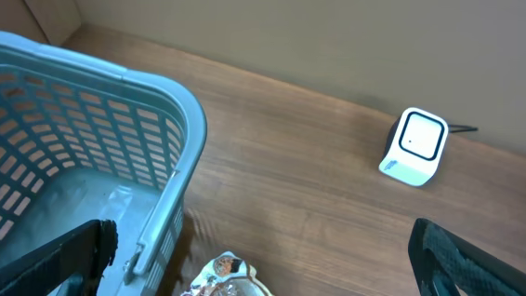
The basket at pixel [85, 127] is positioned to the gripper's left.
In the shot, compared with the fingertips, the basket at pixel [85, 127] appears higher.
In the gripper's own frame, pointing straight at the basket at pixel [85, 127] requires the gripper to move down.
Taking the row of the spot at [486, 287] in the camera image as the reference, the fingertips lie above it.
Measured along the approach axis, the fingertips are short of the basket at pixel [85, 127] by 0.290 meters.
